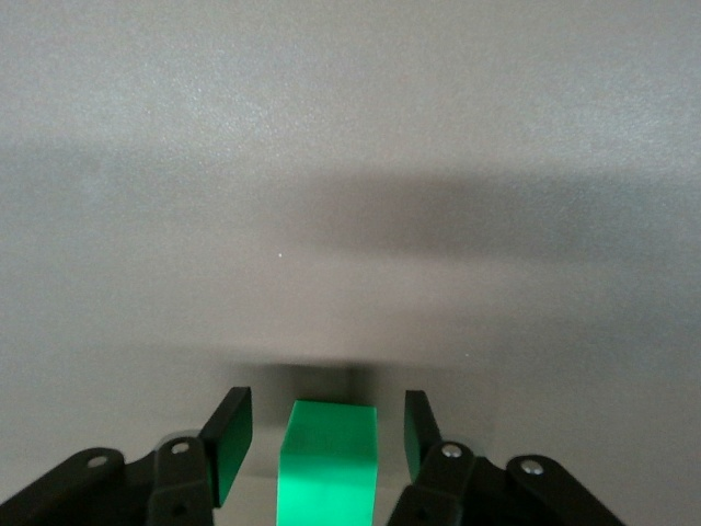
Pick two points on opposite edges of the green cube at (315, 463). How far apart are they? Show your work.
True span ≈ 3.3 cm
Opposite edges: (278, 462), (376, 466)
Apparent span = √((376 - 278)² + (466 - 462)²) = 98 px
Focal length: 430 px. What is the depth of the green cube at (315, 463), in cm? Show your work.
Distance = focal length · true span / apparent span = 430 · 3.3 / 98 = 14.5 cm
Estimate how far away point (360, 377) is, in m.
0.171
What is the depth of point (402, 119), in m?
0.147
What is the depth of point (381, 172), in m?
0.152
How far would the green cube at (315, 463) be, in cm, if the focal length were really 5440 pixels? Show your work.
Distance = focal length · true span / apparent span = 5440 · 3.3 / 98 = 183.2 cm
